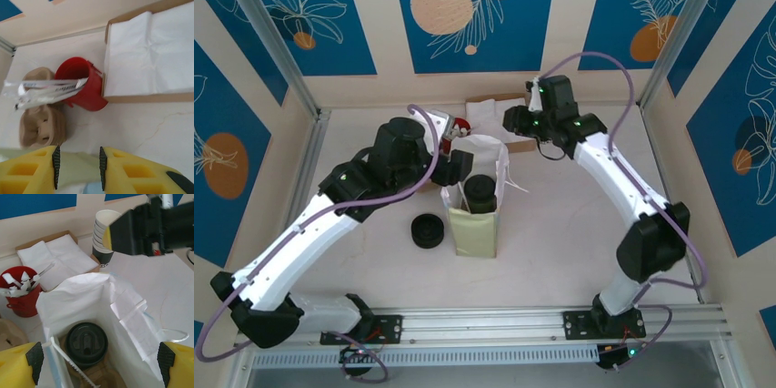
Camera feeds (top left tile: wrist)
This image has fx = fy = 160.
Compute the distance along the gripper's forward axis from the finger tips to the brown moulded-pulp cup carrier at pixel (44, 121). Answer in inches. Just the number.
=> 10.9
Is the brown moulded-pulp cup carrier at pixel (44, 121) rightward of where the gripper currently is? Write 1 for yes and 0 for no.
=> 0
